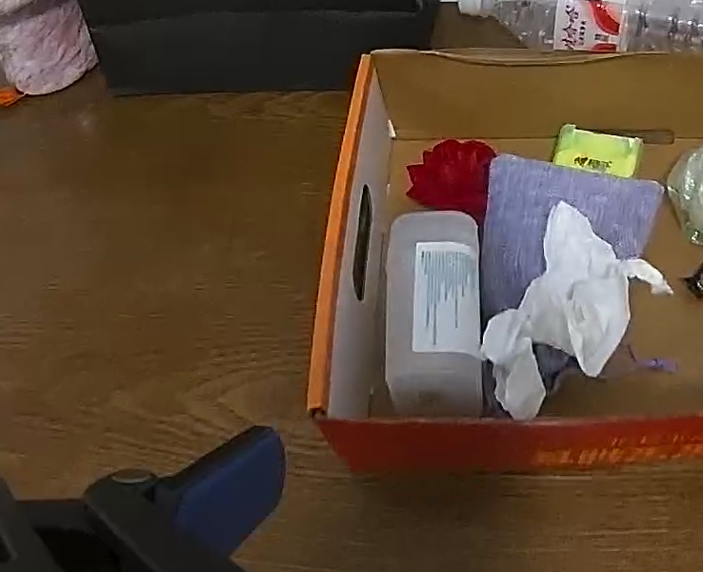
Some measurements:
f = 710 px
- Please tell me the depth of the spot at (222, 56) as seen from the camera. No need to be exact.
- About 0.49 m.
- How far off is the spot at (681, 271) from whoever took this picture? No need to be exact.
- About 0.36 m.
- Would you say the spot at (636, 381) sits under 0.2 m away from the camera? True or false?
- False.
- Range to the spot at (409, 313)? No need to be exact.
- About 0.30 m.
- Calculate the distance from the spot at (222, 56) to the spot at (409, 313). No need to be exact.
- About 0.28 m.
